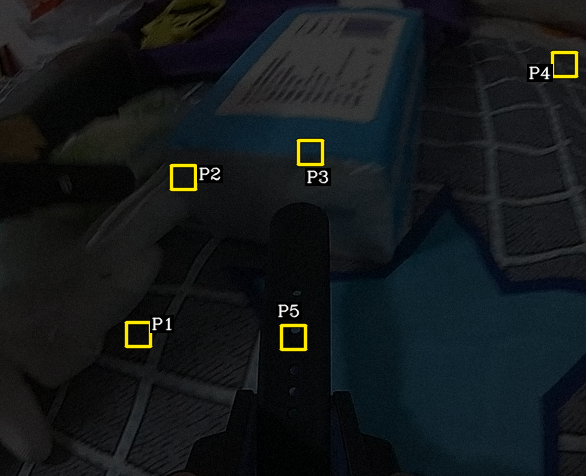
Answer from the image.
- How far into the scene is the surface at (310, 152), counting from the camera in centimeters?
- 14 centimetres
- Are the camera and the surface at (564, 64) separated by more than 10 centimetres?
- yes
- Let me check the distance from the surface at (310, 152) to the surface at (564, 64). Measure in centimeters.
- 30 centimetres
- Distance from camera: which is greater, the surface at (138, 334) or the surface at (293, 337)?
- the surface at (138, 334)
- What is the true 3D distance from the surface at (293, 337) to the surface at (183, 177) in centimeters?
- 9 centimetres
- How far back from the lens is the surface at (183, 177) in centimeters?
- 17 centimetres
